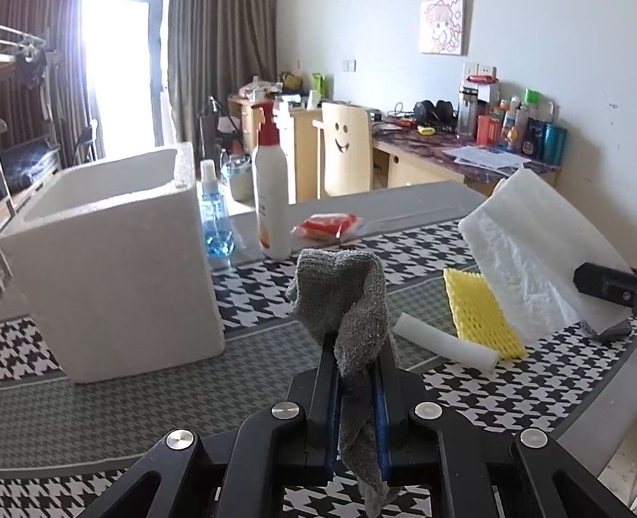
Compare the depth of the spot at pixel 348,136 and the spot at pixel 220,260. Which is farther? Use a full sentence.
Of the two, the spot at pixel 348,136 and the spot at pixel 220,260, the farther is the spot at pixel 348,136.
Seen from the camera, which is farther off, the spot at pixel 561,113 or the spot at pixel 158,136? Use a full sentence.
Comparing how far the spot at pixel 561,113 and the spot at pixel 158,136 are from the camera, the farther is the spot at pixel 158,136.
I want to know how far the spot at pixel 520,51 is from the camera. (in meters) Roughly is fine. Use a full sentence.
From the viewpoint of this photo, the spot at pixel 520,51 is 0.98 m away.
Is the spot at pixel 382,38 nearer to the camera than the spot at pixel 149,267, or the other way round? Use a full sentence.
Measured from the camera, the closer of the spot at pixel 149,267 and the spot at pixel 382,38 is the spot at pixel 149,267.
